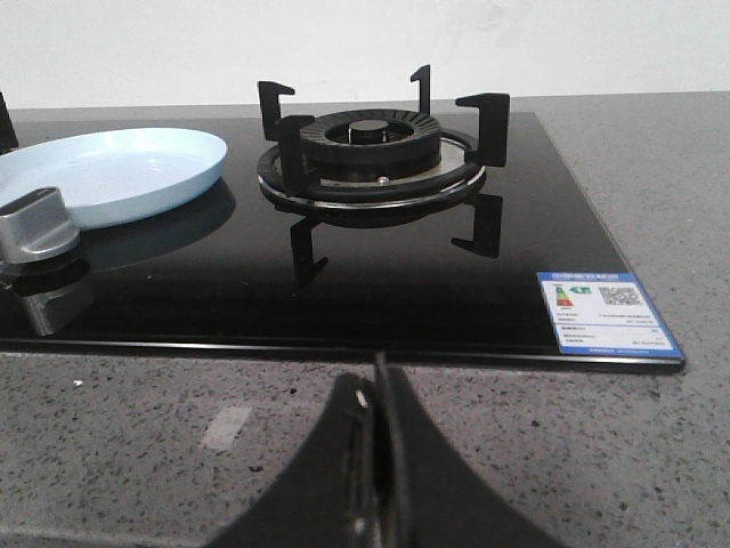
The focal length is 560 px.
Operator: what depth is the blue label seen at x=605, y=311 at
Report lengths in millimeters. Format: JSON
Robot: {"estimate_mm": 252}
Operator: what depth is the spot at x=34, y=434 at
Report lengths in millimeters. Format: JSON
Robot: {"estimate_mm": 211}
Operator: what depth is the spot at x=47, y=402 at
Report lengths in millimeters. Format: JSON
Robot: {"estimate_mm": 226}
